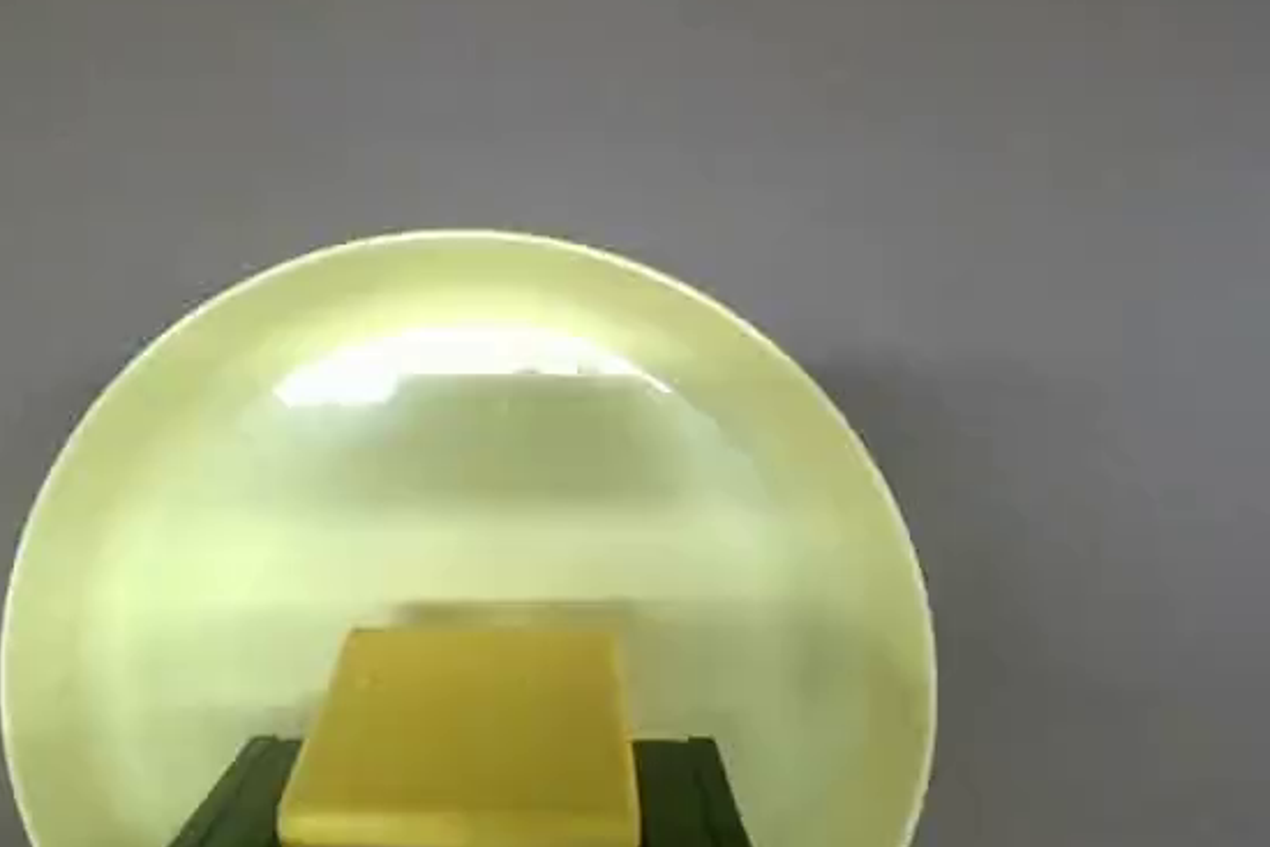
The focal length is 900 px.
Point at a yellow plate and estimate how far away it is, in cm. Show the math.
Position in the image: (435, 425)
Endpoints: (19, 550), (917, 573)
Apparent size = √((917 - 19)² + (573 - 550)²) = 898 px
True size ≈ 17.9 cm
Depth = focal length · true size / apparent size = 900 · 17.9 / 898 = 17.9 cm
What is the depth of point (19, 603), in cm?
17.8
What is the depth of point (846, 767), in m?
0.186
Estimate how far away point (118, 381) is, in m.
0.174
